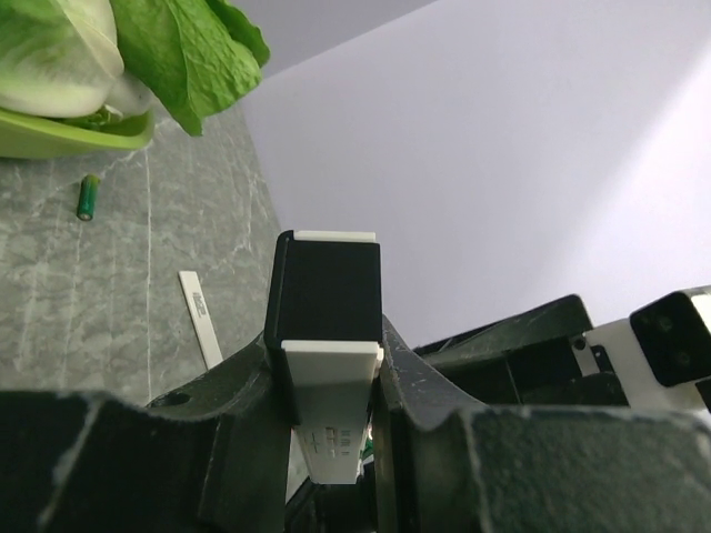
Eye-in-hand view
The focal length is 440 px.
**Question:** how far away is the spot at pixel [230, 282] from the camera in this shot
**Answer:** 548mm

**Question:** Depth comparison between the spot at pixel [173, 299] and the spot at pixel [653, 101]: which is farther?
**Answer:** the spot at pixel [653, 101]

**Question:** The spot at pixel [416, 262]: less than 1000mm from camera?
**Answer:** yes

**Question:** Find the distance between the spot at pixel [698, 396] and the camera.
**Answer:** 209mm

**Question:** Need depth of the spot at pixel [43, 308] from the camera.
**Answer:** 278mm

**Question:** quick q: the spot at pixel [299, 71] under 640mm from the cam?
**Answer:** no

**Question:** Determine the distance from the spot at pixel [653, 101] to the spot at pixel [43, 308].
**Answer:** 922mm

